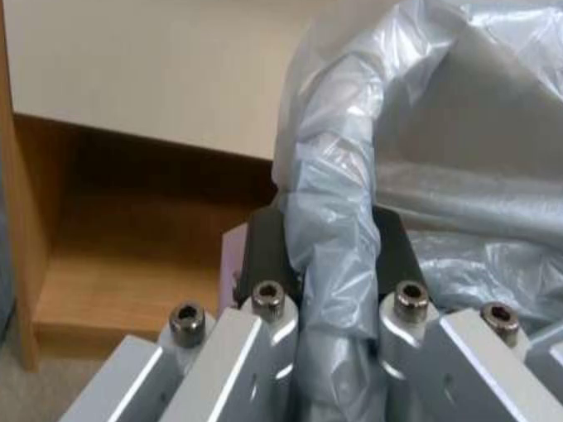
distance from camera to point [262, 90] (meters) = 0.338
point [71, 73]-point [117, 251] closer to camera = point [71, 73]
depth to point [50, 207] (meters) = 0.473
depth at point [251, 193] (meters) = 0.698
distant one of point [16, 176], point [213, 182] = point [213, 182]
